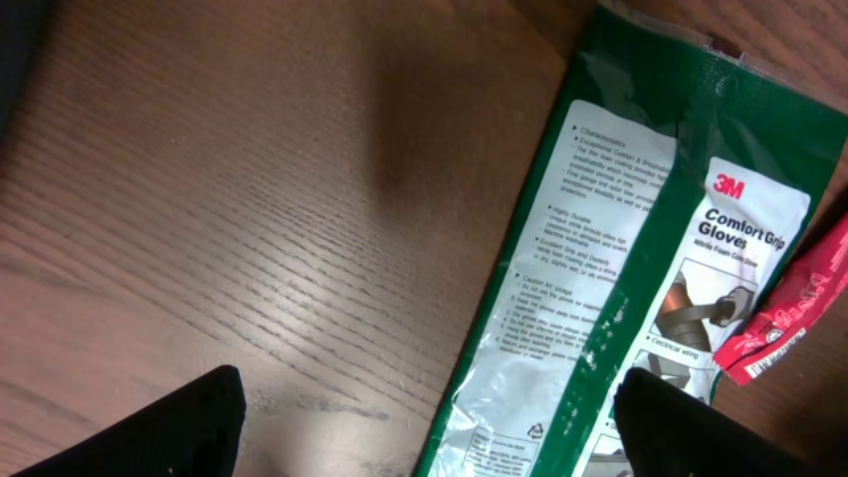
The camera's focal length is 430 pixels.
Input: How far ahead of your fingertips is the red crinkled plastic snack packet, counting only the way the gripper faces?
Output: About 100mm.
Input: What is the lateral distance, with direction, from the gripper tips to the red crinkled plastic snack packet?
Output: Right: 182mm.
